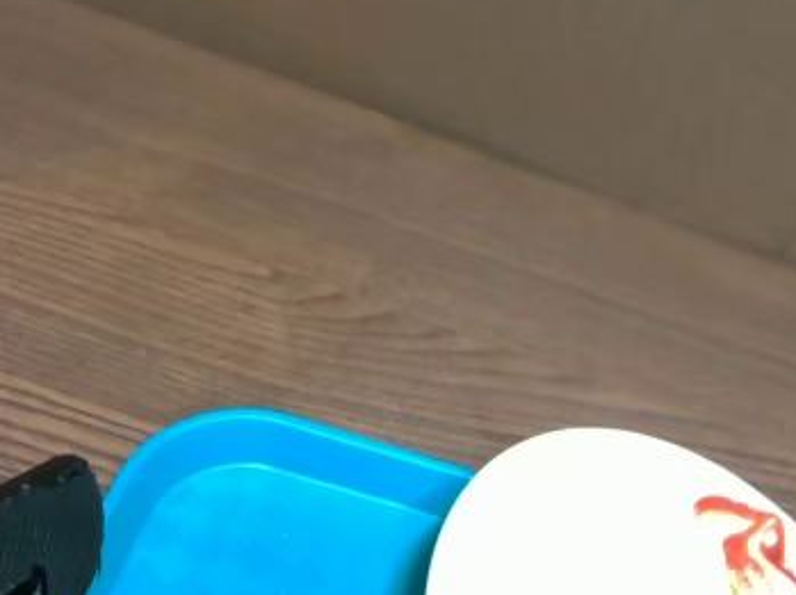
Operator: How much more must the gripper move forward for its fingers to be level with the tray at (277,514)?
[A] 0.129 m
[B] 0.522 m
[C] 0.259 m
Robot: A
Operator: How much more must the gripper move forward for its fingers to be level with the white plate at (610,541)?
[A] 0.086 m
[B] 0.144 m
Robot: B
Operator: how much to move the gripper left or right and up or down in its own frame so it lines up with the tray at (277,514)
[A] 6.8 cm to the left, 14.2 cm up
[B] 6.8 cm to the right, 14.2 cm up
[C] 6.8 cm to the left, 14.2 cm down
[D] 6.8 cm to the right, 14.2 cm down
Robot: C
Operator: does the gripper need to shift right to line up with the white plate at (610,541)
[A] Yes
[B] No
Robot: A
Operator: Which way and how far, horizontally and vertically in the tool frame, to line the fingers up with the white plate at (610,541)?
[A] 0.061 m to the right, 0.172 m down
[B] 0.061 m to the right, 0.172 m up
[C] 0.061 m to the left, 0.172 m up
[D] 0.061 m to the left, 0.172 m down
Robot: A
